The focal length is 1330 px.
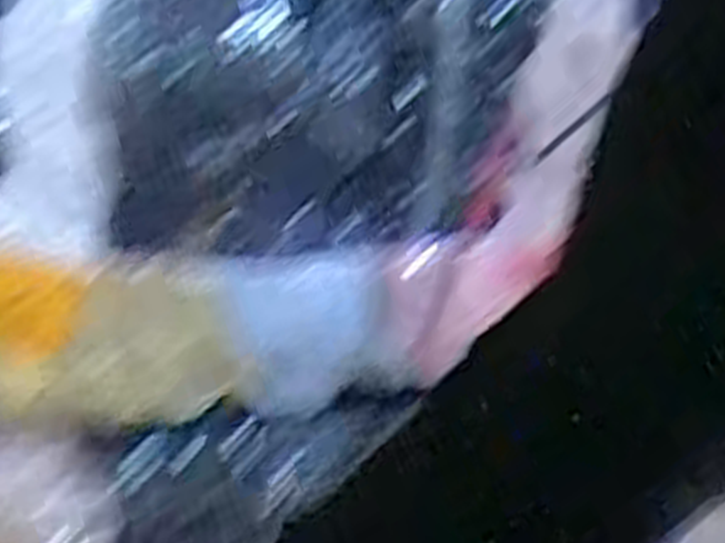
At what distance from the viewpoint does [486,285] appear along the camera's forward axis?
0.762 m

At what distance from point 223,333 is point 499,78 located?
20.4 centimetres

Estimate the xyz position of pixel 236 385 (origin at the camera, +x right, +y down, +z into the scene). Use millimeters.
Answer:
(-72, 65, 760)

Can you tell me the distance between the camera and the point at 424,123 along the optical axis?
70.9 cm

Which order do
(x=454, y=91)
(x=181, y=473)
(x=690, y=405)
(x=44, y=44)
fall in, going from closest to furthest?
1. (x=690, y=405)
2. (x=44, y=44)
3. (x=454, y=91)
4. (x=181, y=473)

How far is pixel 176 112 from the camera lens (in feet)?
2.192

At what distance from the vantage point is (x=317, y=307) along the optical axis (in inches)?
29.30

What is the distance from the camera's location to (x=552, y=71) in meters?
0.715

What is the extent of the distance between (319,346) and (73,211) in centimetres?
17.3

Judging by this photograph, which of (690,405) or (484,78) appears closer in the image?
(690,405)

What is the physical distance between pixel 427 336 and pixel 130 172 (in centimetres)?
20.6

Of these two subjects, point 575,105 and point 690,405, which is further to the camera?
point 575,105

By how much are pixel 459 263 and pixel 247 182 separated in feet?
0.449

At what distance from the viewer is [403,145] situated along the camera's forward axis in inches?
27.93

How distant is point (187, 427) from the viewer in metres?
0.767

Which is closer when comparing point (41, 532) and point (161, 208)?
point (161, 208)

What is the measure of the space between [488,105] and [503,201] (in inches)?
2.29

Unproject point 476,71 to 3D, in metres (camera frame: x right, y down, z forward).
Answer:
(0.059, -0.105, 0.703)

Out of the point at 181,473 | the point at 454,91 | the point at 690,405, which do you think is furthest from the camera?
the point at 181,473

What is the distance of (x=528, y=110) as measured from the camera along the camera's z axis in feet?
2.370

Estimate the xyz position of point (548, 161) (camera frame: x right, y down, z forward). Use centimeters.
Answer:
(10.2, -6.1, 73.9)

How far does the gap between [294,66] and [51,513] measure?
291 millimetres

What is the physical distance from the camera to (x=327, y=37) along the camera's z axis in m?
0.691
